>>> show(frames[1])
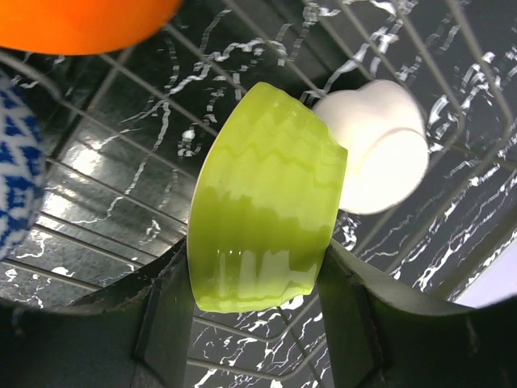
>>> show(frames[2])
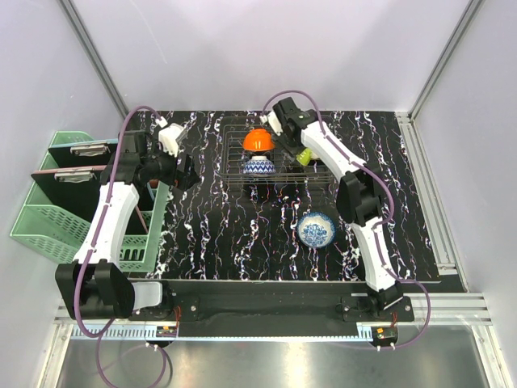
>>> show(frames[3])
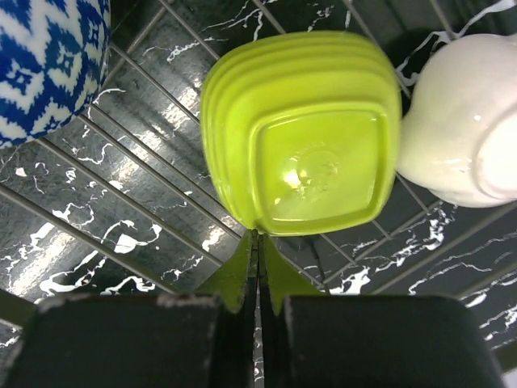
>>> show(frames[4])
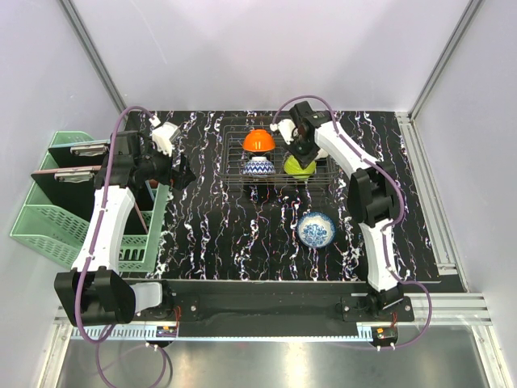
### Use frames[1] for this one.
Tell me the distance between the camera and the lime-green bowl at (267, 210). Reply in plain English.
Its depth is about 11 centimetres.

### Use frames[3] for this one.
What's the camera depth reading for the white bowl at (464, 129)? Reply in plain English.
Looks like 14 centimetres.

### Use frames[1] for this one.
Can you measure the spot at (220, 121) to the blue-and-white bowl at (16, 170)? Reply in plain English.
Around 12 centimetres, point to point.

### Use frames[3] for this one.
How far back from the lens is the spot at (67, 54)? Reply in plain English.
I'd say 10 centimetres.

